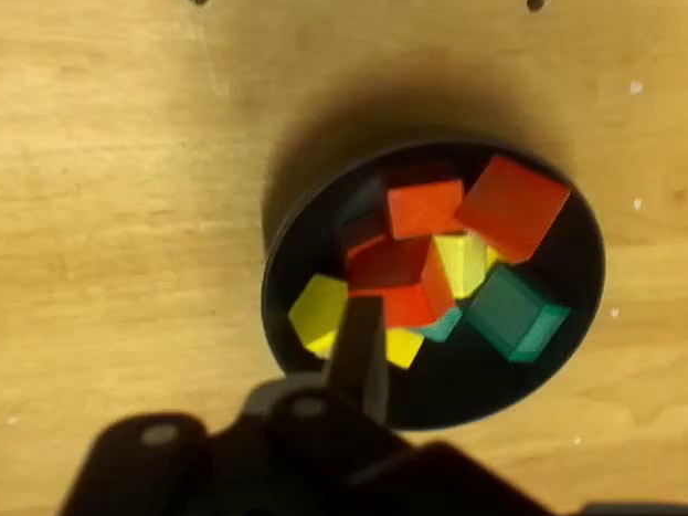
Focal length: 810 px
- Is the green block at pixel (x=514, y=316) wider than 10 cm in width?
- No.
- So if the red block at pixel (x=514, y=200) were to go to where the small black bowl at pixel (x=459, y=385) is, what's that move in the camera's left/right, up/down and forward/back? Measure in cm.
- Left by 2.7 cm, then down by 9.9 cm, then forward by 6.3 cm.
- Answer down or up: on screen, which way is the red block at pixel (x=514, y=200) from the green block at pixel (x=514, y=316)?
- Up.
- To get to the yellow block at pixel (x=459, y=246), what vertical direction in the photo does the small black bowl at pixel (x=459, y=385) need to move in?
- Up.
- If the camera stays put, does the green block at pixel (x=514, y=316) need to go right or left to end up horizontally centred?
- Left.
